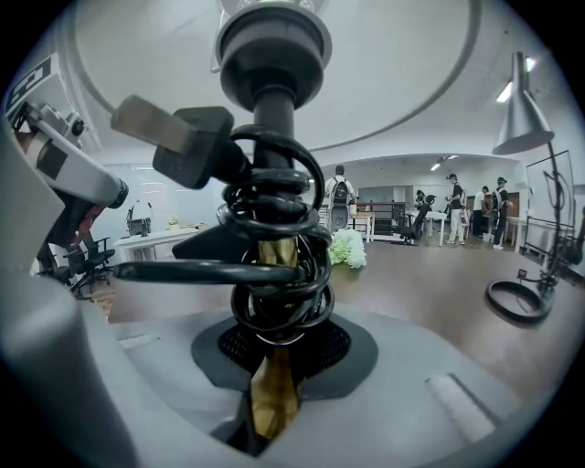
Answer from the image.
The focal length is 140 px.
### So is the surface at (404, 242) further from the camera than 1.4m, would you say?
yes

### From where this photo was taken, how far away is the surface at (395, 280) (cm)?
23.6cm

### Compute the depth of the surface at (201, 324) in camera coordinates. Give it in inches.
6.0in

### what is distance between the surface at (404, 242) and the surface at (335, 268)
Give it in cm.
297.9cm

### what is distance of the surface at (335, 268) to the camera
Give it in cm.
32.6cm

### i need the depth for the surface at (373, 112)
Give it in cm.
238.6cm

